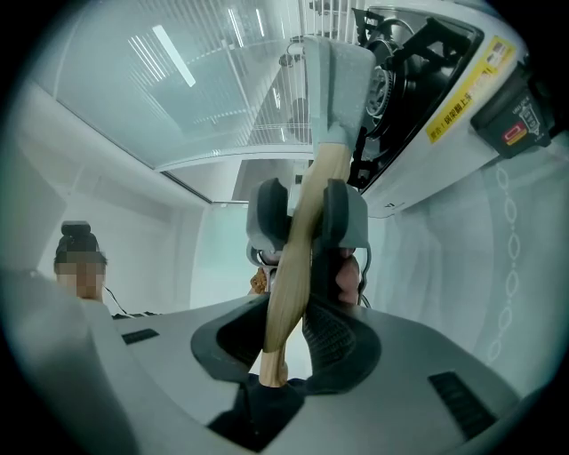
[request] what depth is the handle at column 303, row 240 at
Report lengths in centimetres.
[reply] 9.6 centimetres
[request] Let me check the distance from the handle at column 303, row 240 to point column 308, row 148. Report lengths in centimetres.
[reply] 76.5 centimetres
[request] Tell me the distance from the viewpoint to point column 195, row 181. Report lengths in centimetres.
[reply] 144.5 centimetres
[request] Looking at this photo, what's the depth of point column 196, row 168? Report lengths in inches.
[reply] 56.9 inches
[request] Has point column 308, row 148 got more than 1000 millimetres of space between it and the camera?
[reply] no
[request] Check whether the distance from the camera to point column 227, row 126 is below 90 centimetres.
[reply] yes
